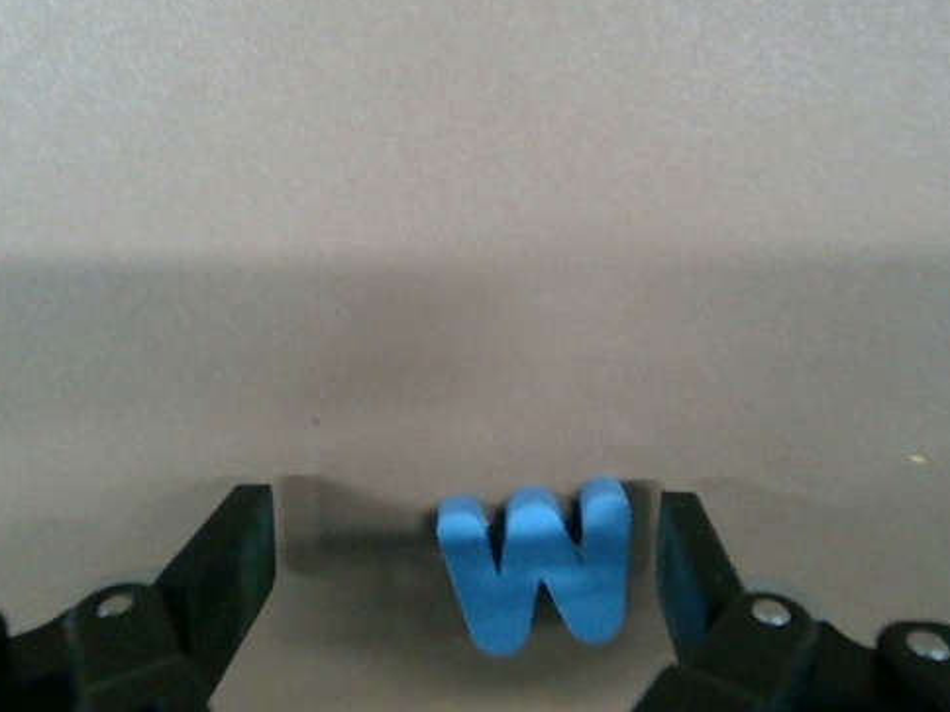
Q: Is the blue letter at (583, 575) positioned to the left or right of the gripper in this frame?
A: I'm going with right.
